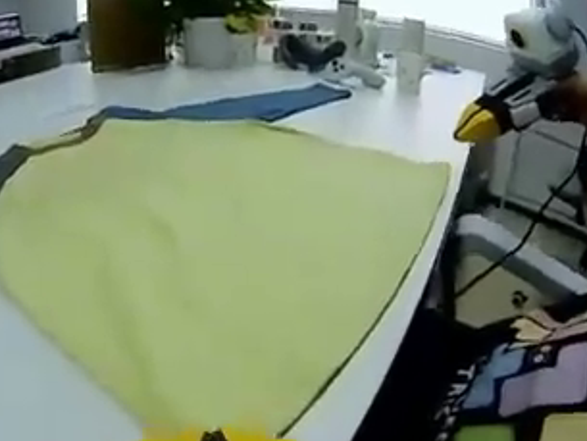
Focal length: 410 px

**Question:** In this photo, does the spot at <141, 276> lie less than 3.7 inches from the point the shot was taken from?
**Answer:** no

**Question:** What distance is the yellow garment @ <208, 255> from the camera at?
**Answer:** The camera is 9.8 inches from the yellow garment @ <208, 255>.

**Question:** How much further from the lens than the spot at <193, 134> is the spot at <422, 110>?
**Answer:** Around 10.0 inches deeper.

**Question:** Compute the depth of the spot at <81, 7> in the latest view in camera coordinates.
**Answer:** The camera is 133.3 inches from the spot at <81, 7> in the latest view.

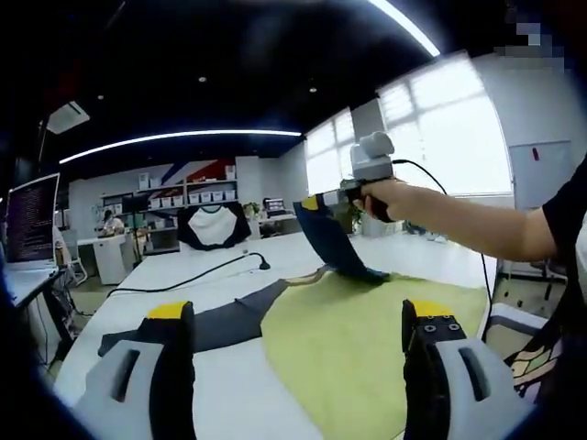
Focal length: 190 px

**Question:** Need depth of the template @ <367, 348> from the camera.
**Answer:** Roughly 8.0 inches.

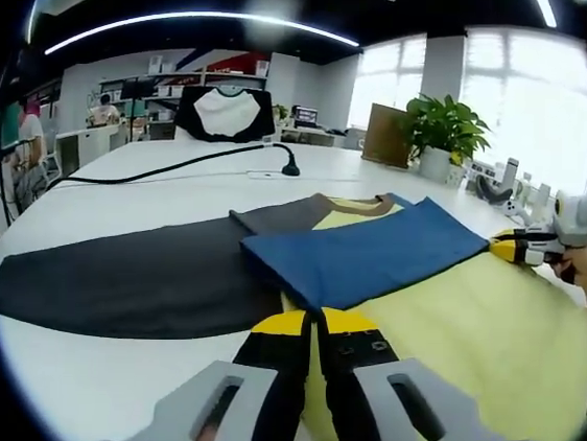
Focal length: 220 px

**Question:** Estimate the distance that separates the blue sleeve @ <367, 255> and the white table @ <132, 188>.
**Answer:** approx 13.7 inches

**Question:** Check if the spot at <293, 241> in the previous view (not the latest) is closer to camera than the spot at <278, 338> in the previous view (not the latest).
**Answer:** no

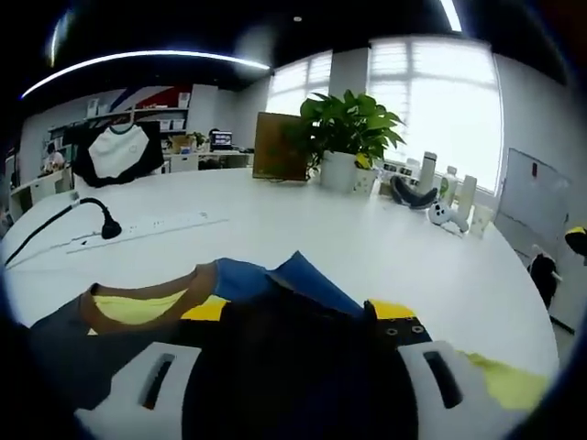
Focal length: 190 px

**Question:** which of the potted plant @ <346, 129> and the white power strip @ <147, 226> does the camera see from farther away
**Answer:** The farther one is the potted plant.

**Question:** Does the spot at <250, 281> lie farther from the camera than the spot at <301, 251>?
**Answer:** no

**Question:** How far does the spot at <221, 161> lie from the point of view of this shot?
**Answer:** It's roughly 128.5 inches from the lens.

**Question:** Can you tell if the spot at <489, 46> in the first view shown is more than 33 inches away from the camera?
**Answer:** yes

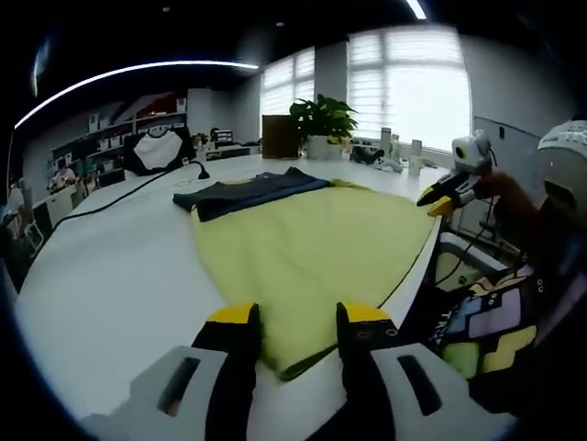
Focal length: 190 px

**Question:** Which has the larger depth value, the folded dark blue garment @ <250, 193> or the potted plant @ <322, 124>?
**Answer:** the potted plant

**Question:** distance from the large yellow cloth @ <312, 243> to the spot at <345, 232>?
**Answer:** Around 1.9 inches, point to point.

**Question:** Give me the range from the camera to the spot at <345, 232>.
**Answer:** The camera is 8.9 inches from the spot at <345, 232>.

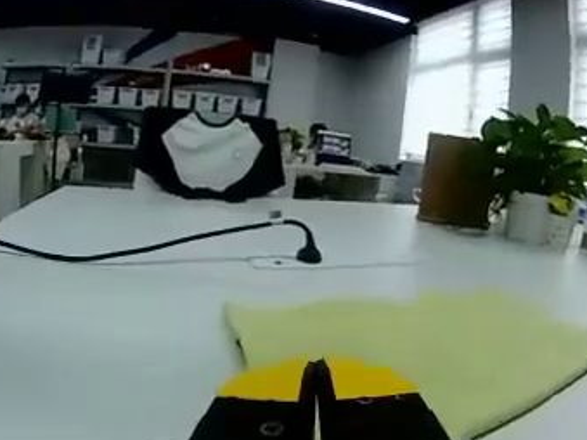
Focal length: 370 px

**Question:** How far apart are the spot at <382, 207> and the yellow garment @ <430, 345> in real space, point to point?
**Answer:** Estimated: 36.1 inches.

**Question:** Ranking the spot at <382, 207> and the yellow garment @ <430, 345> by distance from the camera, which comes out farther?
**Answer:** My answer is the spot at <382, 207>.

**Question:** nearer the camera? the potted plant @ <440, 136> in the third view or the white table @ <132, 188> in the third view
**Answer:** The white table is nearer the lens.

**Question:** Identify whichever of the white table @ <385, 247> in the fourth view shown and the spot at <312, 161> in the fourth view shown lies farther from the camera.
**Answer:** The spot at <312, 161> in the fourth view shown is further away.

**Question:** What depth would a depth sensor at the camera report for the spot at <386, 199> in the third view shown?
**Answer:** About 13.6 inches from the camera.

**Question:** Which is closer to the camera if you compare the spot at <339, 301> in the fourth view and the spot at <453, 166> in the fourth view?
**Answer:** Pretty sure it's the spot at <339, 301> in the fourth view.

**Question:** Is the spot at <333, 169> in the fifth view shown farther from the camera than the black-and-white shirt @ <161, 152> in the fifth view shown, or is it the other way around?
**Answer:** Looks like the black-and-white shirt @ <161, 152> in the fifth view shown.

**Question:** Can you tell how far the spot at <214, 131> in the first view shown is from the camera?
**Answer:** 18.1 inches or so.

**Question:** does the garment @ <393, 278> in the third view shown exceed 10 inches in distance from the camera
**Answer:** no

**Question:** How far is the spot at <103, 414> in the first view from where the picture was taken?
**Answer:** Approximately 5.5 inches.

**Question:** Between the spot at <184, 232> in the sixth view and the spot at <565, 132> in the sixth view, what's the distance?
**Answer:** Somewhere around 35.6 inches.

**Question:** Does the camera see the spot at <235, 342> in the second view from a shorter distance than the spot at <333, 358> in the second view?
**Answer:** no

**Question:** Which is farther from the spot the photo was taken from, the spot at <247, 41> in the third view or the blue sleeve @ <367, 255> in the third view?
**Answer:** The spot at <247, 41> in the third view is further away.

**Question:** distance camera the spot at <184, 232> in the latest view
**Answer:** That's 24.5 inches.

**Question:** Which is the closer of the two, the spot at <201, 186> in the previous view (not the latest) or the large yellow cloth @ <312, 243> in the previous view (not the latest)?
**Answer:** The large yellow cloth @ <312, 243> in the previous view (not the latest) sits closer.

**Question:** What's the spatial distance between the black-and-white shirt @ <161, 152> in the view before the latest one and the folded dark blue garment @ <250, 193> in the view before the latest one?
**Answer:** That's roughly 37.7 inches.

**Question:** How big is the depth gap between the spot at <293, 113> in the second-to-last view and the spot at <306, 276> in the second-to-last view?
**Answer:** Around 32.8 inches deeper.

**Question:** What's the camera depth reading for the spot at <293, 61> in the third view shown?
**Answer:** The camera is 167.6 inches from the spot at <293, 61> in the third view shown.

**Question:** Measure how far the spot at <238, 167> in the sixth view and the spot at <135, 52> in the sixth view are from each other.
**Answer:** 182.7 inches or so.

